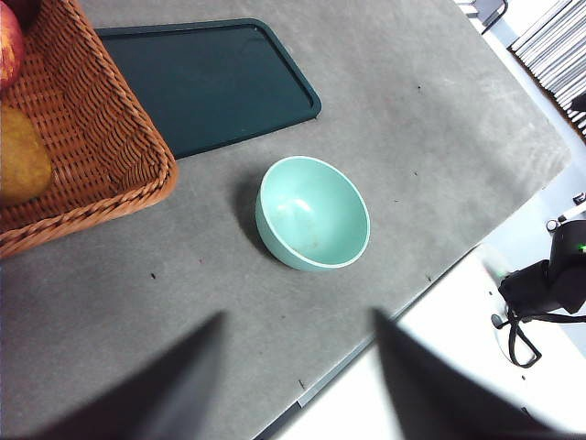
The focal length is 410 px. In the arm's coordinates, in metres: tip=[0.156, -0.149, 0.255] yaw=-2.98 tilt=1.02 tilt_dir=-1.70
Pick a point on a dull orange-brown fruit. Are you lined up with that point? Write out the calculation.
Dull orange-brown fruit: at (25, 178)
Going straight down, the gripper lands at: (163, 432)
Error right in the image: about -0.129 m
Error up in the image: about 0.143 m
Image right, in the arm's axes = (cos(yaw), sin(yaw)) = (cos(-2.98), sin(-2.98)) = (-0.987, -0.161)
Image up, in the arm's axes = (-sin(yaw), cos(yaw)) = (0.161, -0.987)
Move = error right * image right + error up * image up = -0.129 * (-0.987, -0.161) + 0.143 * (0.161, -0.987) = (0.150, -0.120) m
Target = tip + move = (0.156, -0.149) + (0.150, -0.120) = (0.306, -0.269) m
Length of the move = sqrt(0.150^2 + (-0.120)^2) = 0.192 m
Lined up (within 0.02 m)? 0.192 >= 0.02, so no
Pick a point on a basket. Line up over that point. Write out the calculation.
Basket: at (114, 167)
Going straight down, the gripper lands at: (163, 432)
Error right in the image: about -0.081 m
Error up in the image: about 0.196 m
Image right, in the arm's axes = (cos(yaw), sin(yaw)) = (cos(-2.98), sin(-2.98)) = (-0.987, -0.161)
Image up, in the arm's axes = (-sin(yaw), cos(yaw)) = (0.161, -0.987)
Move = error right * image right + error up * image up = -0.081 * (-0.987, -0.161) + 0.196 * (0.161, -0.987) = (0.112, -0.180) m
Target = tip + move = (0.156, -0.149) + (0.112, -0.180) = (0.268, -0.329) m
Length of the move = sqrt(0.112^2 + (-0.180)^2) = 0.212 m
Lined up before moving (within 0.02 m)? 0.212 >= 0.02, so no
